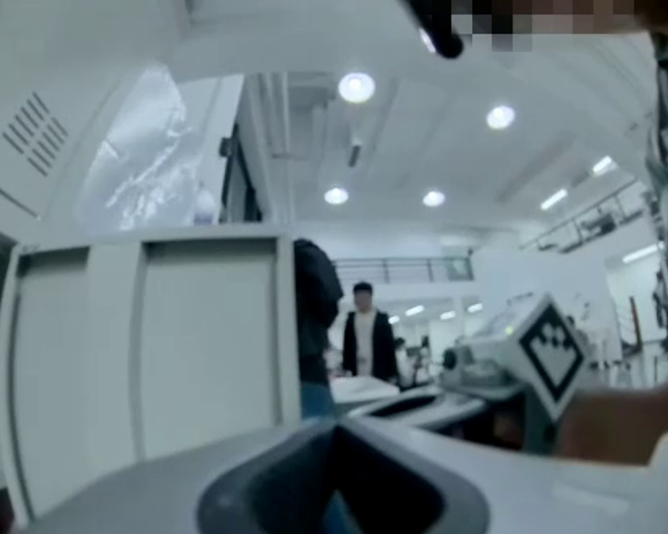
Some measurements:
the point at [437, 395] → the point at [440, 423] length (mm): 55
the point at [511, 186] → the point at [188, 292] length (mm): 8177
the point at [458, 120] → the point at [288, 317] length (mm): 5848
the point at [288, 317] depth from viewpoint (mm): 156
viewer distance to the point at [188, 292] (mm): 149
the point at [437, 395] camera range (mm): 173
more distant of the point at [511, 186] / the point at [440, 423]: point at [511, 186]
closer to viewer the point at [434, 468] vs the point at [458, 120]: point at [434, 468]
